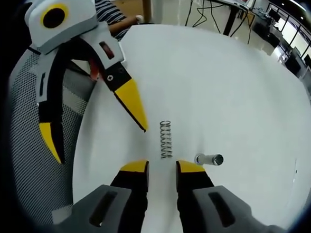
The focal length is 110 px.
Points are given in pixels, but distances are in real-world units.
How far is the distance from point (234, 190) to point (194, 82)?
205mm

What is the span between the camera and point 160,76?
0.199 m

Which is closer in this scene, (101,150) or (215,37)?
(101,150)

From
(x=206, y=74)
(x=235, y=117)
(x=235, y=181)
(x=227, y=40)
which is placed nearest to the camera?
(x=235, y=181)

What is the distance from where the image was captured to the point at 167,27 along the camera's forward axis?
28.2 cm

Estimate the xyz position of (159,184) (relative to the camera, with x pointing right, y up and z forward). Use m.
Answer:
(0.005, -0.093, 0.134)

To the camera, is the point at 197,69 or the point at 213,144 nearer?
the point at 213,144

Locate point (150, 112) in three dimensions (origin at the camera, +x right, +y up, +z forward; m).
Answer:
(-0.008, 0.007, 0.174)

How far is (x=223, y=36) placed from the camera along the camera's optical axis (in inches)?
10.42

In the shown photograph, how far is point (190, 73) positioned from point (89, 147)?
227 millimetres

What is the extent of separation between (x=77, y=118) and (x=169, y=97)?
17.9cm

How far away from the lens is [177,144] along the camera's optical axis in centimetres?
15.4

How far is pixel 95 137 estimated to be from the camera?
6.39 inches

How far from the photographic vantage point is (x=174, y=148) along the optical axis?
15.2 cm

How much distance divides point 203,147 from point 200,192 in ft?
0.358

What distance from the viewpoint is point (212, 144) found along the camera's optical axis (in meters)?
0.149

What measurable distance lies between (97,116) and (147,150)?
4.08 inches

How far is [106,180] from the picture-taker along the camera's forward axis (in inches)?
5.38

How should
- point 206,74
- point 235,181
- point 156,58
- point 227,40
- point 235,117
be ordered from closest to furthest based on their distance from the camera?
point 235,181 → point 235,117 → point 206,74 → point 156,58 → point 227,40

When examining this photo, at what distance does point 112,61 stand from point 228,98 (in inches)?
7.81

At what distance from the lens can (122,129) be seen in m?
0.165

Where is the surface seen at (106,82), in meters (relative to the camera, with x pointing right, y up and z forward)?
(-0.045, 0.031, 0.093)
